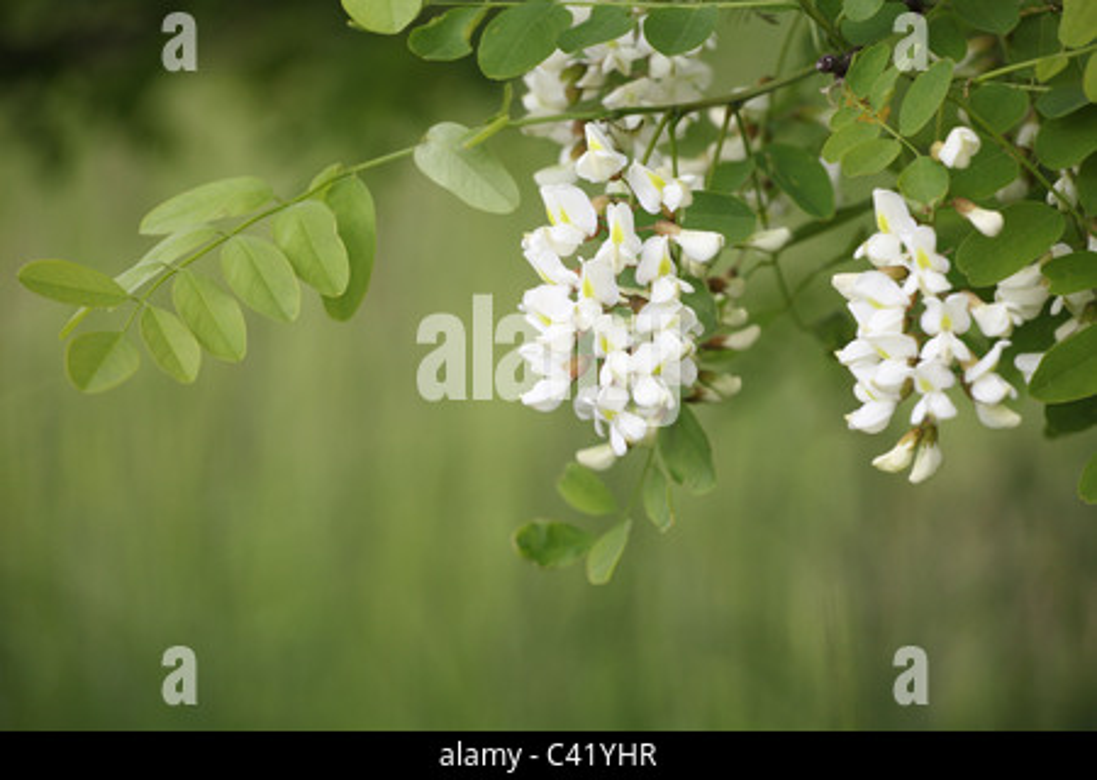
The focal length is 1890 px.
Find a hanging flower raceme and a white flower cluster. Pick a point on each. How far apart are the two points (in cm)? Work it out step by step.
Hanging flower raceme: pixel (925, 337), depth ≈ 55.2 cm
White flower cluster: pixel (615, 301), depth ≈ 53.2 cm
Offset in the image plane ≈ 9.2 cm
Depth offset = 55.2 - 53.2 = 2.0 cm
Total distance = √(offset in the image plane² + depth offset²) = √(9.2² + 2.0²) = 9.4 cm
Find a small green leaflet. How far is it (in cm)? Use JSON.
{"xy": [354, 242], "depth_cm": 58.6}
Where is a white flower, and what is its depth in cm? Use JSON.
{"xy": [620, 237], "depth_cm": 53.1}
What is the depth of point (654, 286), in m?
0.533
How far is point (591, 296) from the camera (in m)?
0.531
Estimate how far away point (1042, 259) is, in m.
0.540
